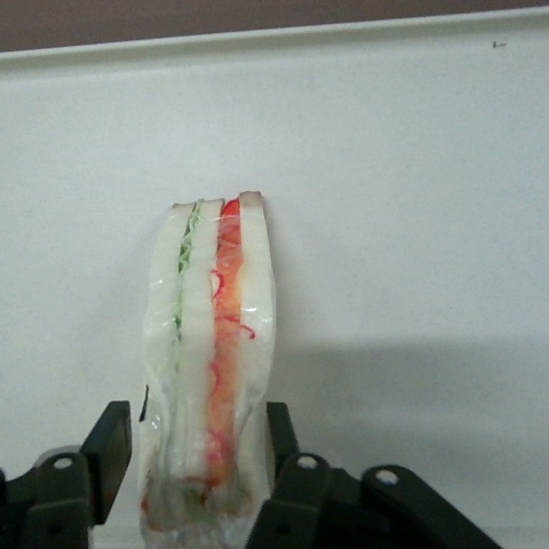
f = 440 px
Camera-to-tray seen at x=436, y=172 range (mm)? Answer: about 215 mm
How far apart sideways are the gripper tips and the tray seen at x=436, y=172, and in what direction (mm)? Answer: right: 112 mm
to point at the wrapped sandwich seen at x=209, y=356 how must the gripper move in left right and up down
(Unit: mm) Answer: right: 4 mm, up: 28 mm
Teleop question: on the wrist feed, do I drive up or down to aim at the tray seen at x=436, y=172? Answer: up
